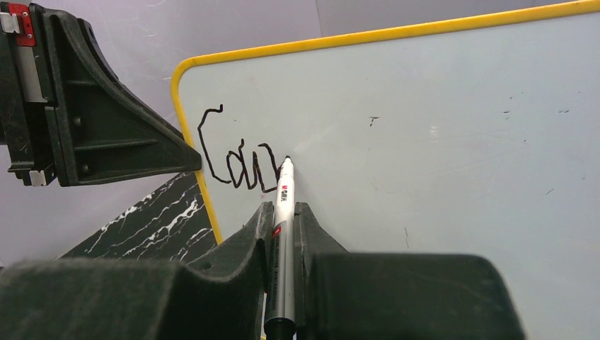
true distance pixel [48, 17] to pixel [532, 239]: 30.4 centimetres.
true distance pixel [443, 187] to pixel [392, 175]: 3.2 centimetres.
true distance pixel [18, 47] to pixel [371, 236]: 23.6 centimetres.
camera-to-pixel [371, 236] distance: 22.3 centimetres.
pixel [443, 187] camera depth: 19.0 centimetres.
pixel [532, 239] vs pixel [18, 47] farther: Pixel [532, 239].
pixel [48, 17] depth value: 16.0 centimetres.
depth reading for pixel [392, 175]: 19.7 centimetres.
